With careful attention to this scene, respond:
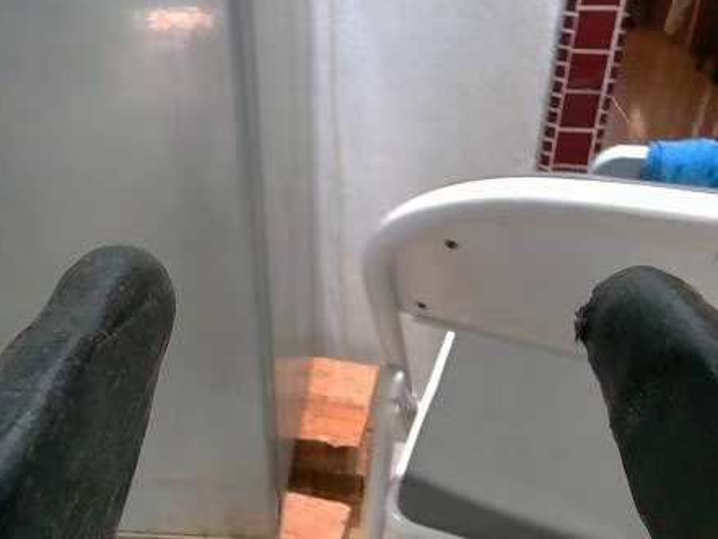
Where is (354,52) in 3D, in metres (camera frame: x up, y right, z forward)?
(0.277, -0.007, 0.834)

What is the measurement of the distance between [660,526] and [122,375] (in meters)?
0.071

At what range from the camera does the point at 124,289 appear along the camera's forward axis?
85mm

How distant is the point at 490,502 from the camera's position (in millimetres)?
522

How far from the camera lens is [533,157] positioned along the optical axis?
34.36 inches

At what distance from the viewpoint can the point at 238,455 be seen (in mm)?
682

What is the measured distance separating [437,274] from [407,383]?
0.587 feet

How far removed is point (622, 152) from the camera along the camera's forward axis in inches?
25.89

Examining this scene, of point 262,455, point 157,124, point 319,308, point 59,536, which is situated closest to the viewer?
point 59,536

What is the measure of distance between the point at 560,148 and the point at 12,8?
640mm

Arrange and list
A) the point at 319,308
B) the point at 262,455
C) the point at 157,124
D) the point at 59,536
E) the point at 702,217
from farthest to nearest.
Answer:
the point at 319,308 > the point at 262,455 > the point at 157,124 > the point at 702,217 > the point at 59,536

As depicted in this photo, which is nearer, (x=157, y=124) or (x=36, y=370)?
(x=36, y=370)

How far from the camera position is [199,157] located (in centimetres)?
50.8

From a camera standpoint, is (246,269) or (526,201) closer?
(526,201)

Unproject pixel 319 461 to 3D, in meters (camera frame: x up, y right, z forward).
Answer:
(-0.264, -0.054, 0.890)

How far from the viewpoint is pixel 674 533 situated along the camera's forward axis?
81 millimetres

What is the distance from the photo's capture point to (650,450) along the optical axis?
8.7cm

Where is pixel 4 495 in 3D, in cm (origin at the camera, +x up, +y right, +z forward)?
(-2.0, -3.1, 5.6)

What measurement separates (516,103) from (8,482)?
851 mm

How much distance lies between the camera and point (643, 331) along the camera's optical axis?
0.292ft

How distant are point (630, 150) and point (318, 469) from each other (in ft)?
1.856

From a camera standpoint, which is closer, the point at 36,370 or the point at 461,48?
the point at 36,370

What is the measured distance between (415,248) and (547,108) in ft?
1.691
